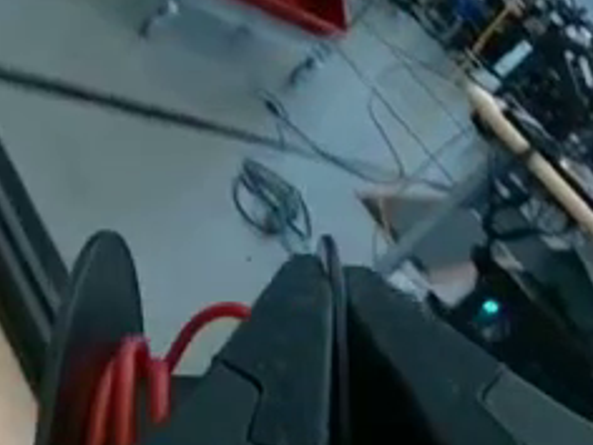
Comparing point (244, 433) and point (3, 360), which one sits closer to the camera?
point (244, 433)

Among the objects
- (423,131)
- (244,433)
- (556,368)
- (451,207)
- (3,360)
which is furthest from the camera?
(423,131)

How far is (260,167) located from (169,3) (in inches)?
29.44

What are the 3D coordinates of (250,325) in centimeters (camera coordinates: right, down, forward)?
(-0.5, 1.0, 8.5)

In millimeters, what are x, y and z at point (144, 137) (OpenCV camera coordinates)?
(-455, -256, 2385)

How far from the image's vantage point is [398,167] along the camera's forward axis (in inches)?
162.86

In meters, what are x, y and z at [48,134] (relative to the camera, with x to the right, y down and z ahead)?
(-0.629, -0.224, 2.014)

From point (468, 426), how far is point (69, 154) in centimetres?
204.8

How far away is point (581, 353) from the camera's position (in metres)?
2.172

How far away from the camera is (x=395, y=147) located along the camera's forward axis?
4352 millimetres

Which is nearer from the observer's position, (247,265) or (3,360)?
(3,360)

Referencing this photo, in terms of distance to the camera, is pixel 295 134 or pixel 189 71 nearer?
pixel 189 71

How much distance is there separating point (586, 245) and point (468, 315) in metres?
0.401

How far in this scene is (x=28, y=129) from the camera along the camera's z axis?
195.6 cm

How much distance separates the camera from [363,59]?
16.022ft

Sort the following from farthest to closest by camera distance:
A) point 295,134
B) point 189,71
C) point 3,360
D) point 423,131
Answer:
point 423,131 > point 295,134 > point 189,71 > point 3,360

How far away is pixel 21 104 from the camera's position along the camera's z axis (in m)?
2.018

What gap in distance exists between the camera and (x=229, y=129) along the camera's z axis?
114.72 inches

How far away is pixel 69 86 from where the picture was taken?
7.413 feet

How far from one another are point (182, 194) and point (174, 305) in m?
0.484

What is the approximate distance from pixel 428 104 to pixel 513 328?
2772 mm

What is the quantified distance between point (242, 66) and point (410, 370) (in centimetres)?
353.6

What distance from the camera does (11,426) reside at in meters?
0.337
